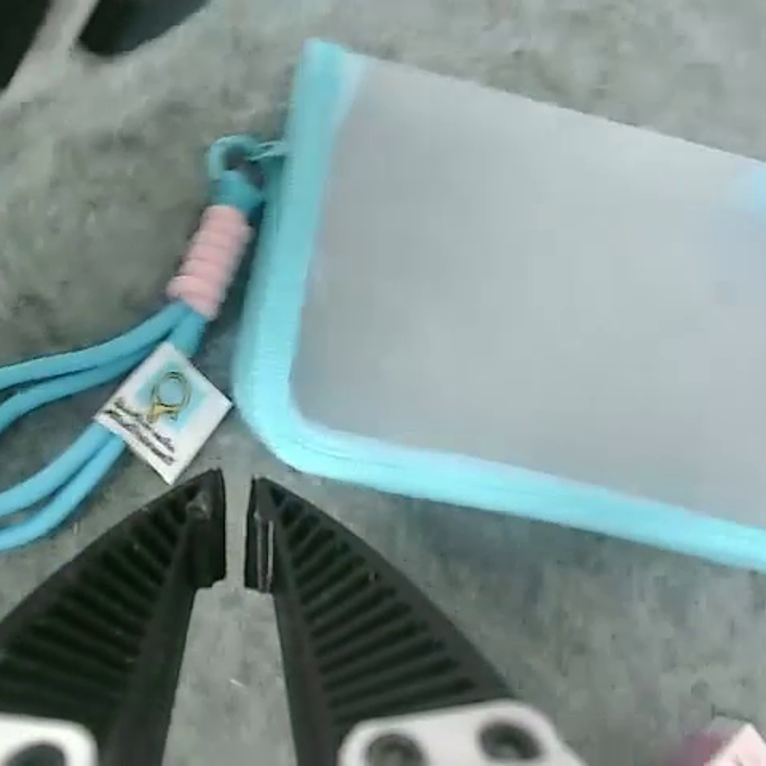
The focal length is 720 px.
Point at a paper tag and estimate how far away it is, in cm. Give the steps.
Position in the image: (165, 410)
Edges: (128, 377), (204, 443)
Apparent span = sqrt((204 - 128)**2 + (443 - 377)**2) = 101 px
True span ~ 2.9 cm
Depth = focal length * true span / apparent span = 720 * 2.9 / 101 = 20.7 cm
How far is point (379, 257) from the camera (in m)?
0.228
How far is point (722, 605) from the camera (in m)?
0.230
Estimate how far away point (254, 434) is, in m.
0.212
